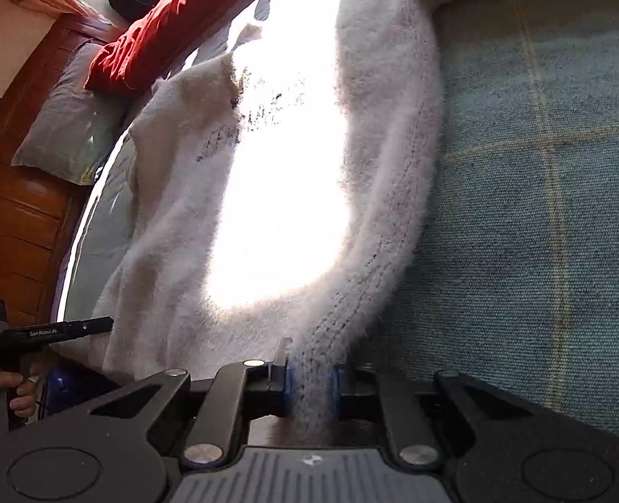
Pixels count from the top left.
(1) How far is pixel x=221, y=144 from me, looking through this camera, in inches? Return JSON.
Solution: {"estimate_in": 14.6}
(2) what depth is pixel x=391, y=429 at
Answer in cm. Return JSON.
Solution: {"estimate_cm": 6.4}
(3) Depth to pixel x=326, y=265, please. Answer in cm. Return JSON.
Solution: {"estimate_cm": 20.8}
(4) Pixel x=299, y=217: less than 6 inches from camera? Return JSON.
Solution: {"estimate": false}
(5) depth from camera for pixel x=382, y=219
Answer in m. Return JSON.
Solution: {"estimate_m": 0.162}
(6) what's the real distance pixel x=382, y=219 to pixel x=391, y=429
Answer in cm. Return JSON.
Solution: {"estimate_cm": 11.0}
